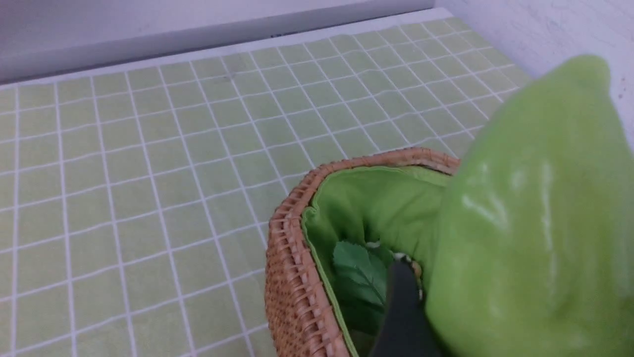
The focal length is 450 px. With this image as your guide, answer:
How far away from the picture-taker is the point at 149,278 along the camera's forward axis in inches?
15.26

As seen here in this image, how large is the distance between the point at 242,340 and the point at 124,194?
200 millimetres

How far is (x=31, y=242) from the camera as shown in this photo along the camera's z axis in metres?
0.403

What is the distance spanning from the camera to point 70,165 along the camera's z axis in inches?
18.49

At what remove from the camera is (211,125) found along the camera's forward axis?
0.529 m

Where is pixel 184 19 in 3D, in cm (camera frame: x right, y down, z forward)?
(-21.2, -25.0, 67.6)

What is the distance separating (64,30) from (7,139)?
0.226 m

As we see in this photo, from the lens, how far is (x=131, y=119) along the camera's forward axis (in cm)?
52.6

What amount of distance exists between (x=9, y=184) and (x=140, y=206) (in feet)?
0.439

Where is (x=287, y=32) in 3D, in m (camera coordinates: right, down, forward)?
(-0.064, -0.247, 0.726)

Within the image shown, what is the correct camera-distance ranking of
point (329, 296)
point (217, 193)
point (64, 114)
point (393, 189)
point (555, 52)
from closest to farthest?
point (329, 296) → point (393, 189) → point (217, 193) → point (64, 114) → point (555, 52)

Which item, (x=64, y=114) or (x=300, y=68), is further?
(x=300, y=68)

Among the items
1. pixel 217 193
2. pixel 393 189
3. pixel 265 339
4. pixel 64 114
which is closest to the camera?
pixel 393 189

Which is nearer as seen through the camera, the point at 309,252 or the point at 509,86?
the point at 309,252

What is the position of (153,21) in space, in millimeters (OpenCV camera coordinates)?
(-255, -243, 666)

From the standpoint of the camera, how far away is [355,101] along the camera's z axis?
0.580 m

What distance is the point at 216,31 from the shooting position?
693mm

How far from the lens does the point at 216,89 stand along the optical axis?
0.576 metres

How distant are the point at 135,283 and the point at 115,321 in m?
0.034

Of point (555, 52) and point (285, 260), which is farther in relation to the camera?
point (555, 52)

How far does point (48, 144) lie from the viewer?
19.25 inches

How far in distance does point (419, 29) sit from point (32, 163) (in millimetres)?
563

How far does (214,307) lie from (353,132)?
0.264 meters
